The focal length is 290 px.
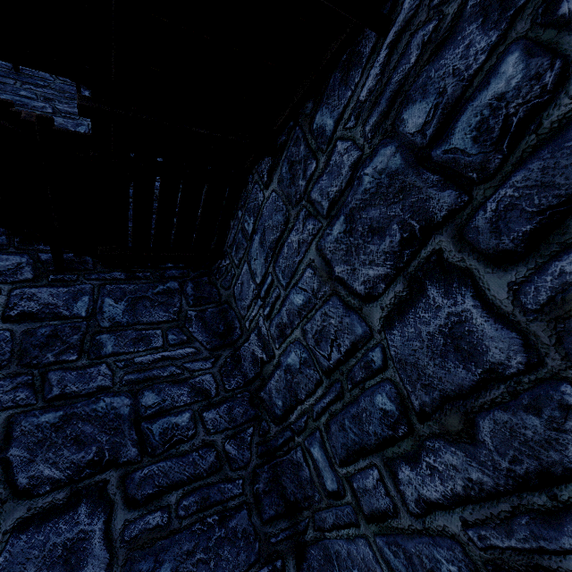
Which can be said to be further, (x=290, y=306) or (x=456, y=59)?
(x=290, y=306)

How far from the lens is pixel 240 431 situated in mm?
3572

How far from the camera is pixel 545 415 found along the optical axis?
4.31 feet

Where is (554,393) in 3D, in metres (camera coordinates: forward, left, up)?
(1.28, -1.20, -0.48)

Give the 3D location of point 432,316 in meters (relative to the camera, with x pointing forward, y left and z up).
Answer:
(1.75, -0.89, -0.19)

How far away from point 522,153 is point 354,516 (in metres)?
2.83

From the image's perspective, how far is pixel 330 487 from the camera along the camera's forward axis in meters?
2.67

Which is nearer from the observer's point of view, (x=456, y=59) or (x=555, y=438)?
(x=555, y=438)

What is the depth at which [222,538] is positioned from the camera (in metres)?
2.86

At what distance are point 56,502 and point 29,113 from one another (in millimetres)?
3651

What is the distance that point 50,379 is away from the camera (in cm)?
320

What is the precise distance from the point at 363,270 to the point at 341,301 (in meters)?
0.36

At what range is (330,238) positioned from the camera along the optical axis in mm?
2494

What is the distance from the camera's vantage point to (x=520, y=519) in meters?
1.42

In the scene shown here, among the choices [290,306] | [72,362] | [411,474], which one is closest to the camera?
[411,474]

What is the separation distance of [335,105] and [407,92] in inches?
27.5

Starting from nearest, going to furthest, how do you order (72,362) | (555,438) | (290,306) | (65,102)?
(555,438) < (290,306) < (72,362) < (65,102)

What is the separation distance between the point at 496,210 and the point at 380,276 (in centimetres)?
79

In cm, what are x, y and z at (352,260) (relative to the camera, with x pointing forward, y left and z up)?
(228, -53, 20)

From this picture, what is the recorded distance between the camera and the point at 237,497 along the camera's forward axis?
313 cm

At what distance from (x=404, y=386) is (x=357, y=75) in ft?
7.50

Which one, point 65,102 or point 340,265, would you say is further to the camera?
point 65,102

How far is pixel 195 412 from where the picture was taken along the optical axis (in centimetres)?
354
